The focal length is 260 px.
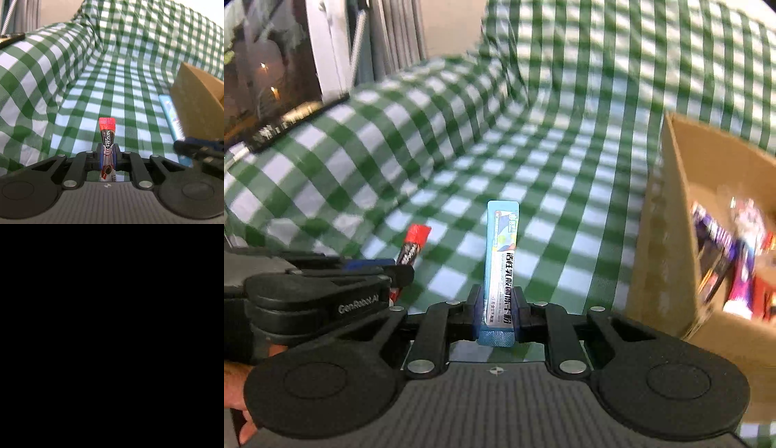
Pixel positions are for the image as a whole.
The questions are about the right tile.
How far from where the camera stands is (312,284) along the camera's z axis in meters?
0.097

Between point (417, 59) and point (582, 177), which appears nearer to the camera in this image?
point (582, 177)

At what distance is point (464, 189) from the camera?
1.291 feet

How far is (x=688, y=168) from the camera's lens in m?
0.322

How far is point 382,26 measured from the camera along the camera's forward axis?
553mm

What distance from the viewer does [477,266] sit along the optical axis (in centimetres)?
28.2

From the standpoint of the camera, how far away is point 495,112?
0.536 meters

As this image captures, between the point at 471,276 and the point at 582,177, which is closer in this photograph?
the point at 471,276

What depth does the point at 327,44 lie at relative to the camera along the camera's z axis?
2.157 ft

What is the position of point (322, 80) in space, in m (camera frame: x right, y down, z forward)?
(-0.722, -0.625, 0.740)

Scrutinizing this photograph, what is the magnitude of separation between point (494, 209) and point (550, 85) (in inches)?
20.30

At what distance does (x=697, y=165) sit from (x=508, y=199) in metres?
0.315

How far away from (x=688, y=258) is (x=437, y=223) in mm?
293

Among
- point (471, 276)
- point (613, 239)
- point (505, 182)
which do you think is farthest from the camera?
point (505, 182)

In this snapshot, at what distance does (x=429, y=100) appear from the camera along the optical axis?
37.4 centimetres

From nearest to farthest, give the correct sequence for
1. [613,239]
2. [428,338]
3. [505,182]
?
[428,338] → [613,239] → [505,182]

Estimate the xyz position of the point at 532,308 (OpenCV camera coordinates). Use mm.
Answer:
(14, 31, 101)

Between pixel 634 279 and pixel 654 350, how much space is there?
0.694 ft

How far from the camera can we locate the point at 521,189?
38.6 cm

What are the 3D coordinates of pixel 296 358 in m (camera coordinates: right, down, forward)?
(-0.054, 0.034, 0.047)

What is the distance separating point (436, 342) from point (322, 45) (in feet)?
3.910

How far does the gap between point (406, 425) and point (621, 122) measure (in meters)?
0.626

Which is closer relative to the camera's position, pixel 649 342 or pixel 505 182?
pixel 649 342
